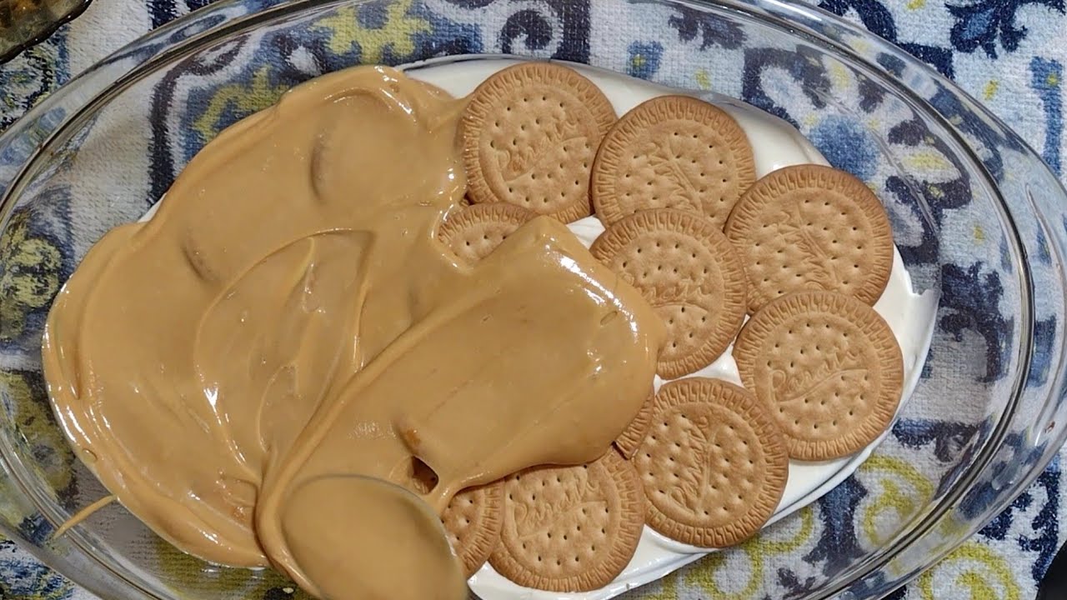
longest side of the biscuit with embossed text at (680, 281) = 6 cm
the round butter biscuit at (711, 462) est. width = 6 cm
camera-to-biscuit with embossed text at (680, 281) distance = 51 cm
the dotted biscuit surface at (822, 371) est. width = 7 cm
